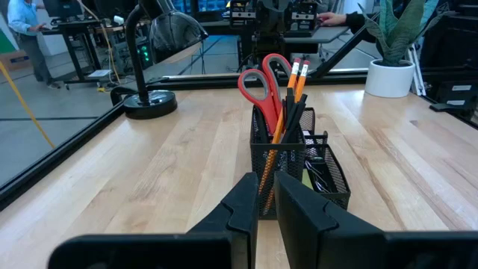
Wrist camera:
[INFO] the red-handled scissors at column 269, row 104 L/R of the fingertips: right
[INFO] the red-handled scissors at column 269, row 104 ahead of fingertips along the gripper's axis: 18.1cm
